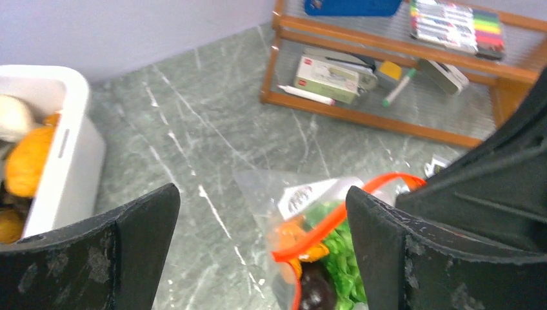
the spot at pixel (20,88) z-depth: 35.5 cm
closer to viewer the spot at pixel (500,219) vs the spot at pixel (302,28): the spot at pixel (500,219)
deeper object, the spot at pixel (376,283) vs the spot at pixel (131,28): the spot at pixel (131,28)
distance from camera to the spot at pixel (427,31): 41.4 cm
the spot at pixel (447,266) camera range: 6.1 cm
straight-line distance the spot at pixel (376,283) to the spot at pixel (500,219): 10.7 cm
